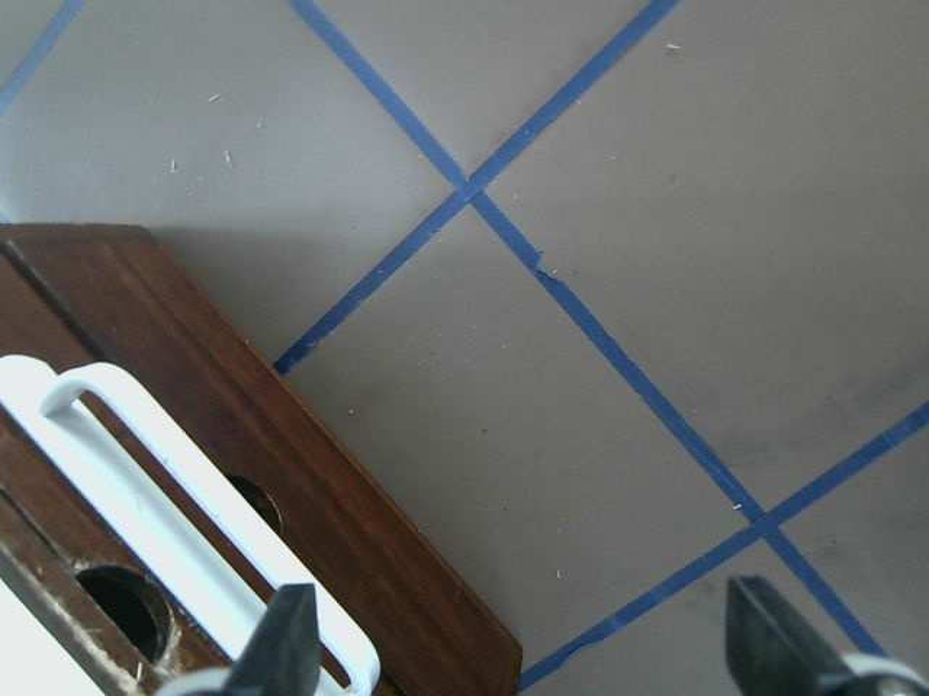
Input: I need the distance from the fingertips to the white bar handle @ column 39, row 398.
Output: 7.6 inches
